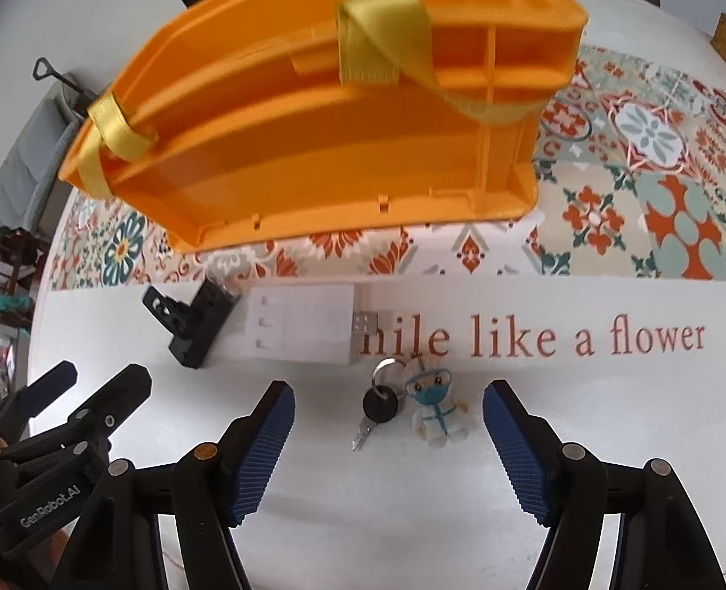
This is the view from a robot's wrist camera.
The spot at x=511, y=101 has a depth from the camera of 102 mm.
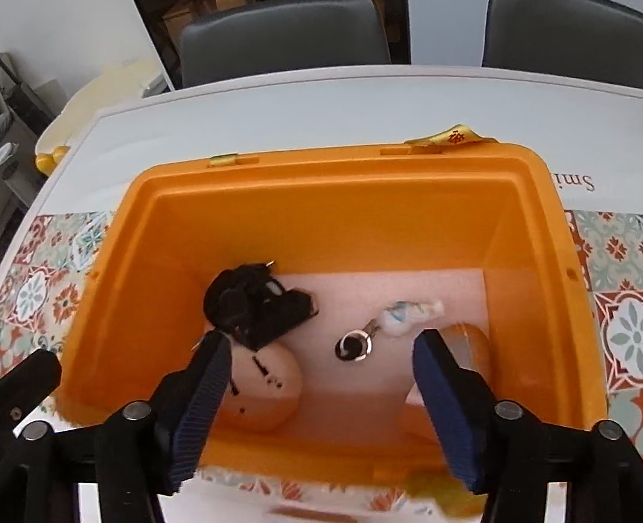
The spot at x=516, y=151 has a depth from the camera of 208 mm.
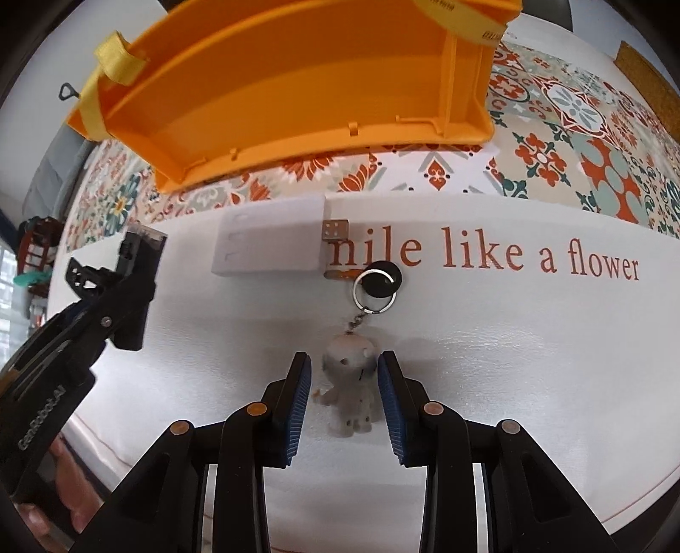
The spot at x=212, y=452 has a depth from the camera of 62 mm.
